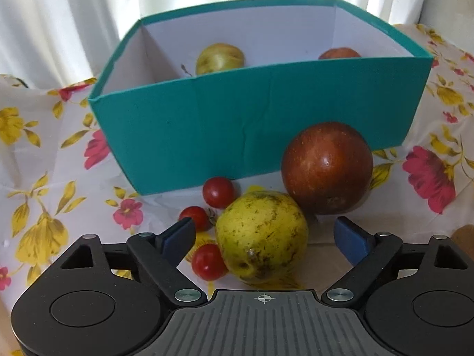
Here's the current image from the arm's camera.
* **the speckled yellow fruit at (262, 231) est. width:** 2 inches.
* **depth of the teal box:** 7 inches.
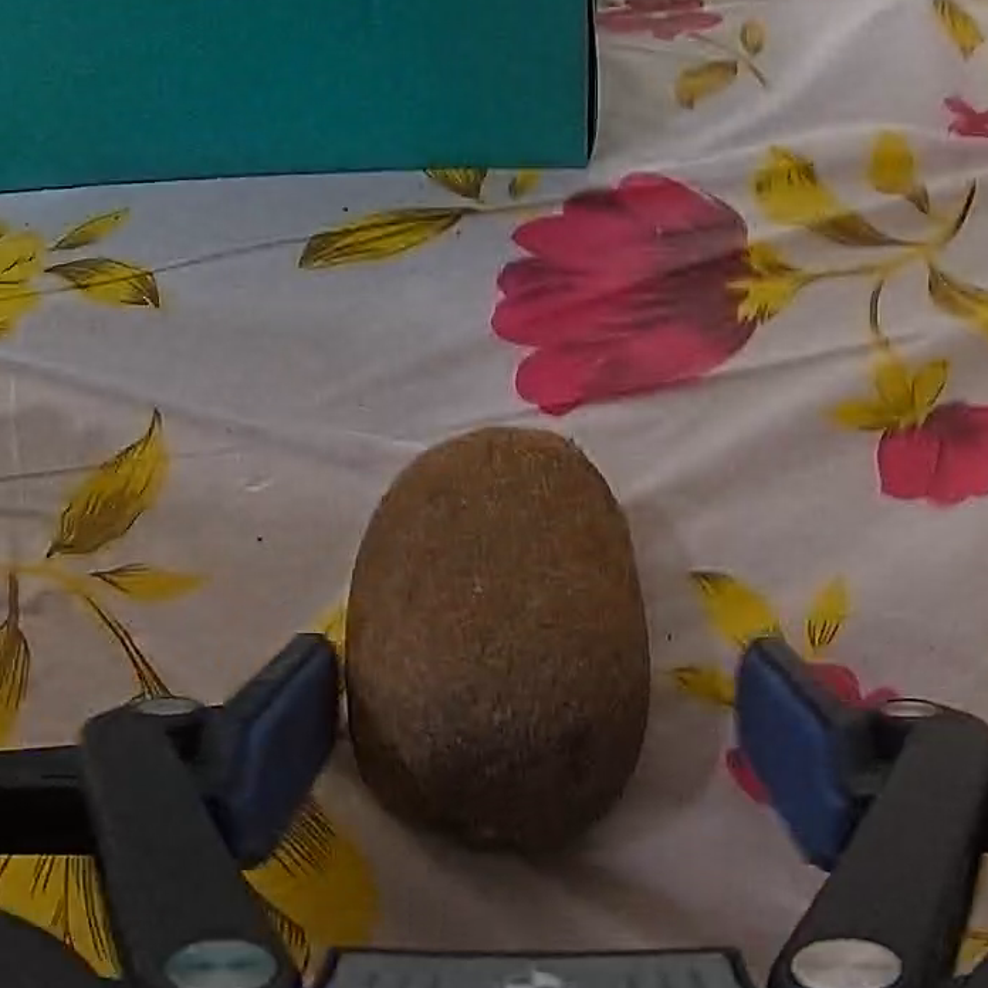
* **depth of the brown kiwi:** 5 inches.
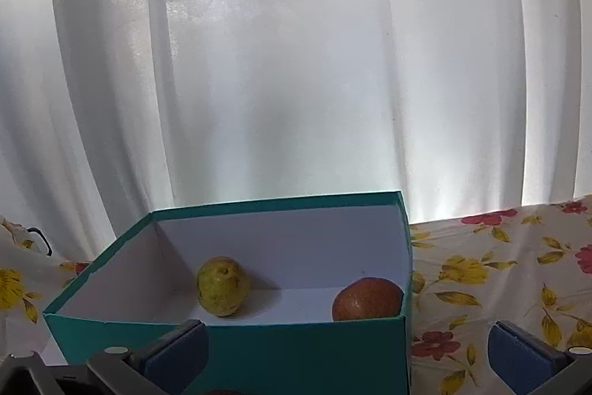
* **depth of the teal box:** 10 inches.
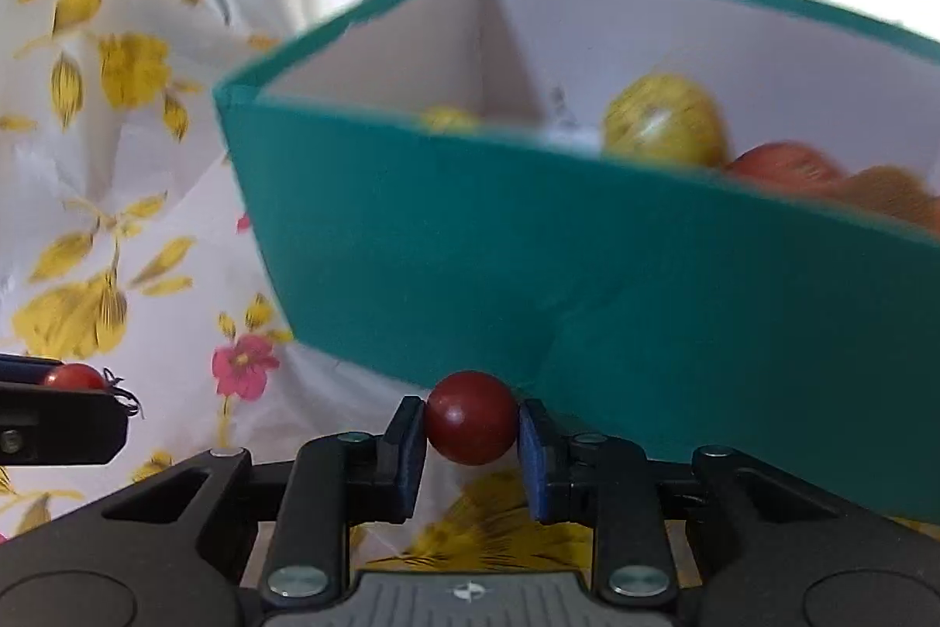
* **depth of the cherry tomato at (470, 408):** 5 inches.
